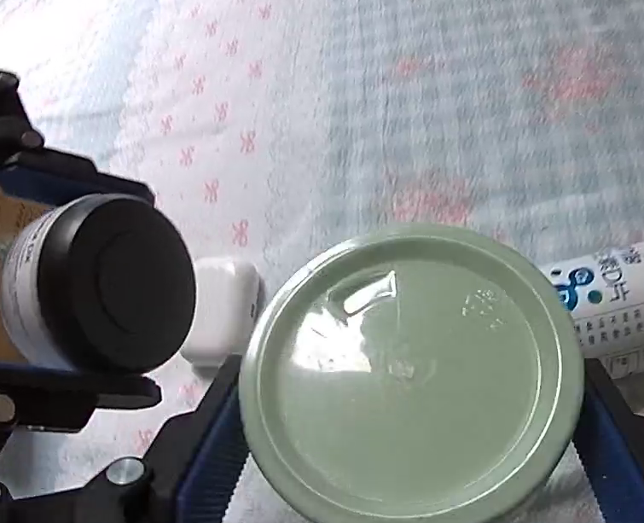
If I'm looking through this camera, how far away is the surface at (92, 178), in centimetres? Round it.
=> approx. 16 cm
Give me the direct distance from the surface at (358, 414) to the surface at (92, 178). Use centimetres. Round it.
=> approx. 12 cm
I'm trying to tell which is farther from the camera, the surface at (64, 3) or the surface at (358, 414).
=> the surface at (64, 3)
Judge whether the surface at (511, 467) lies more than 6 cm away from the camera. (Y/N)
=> Y
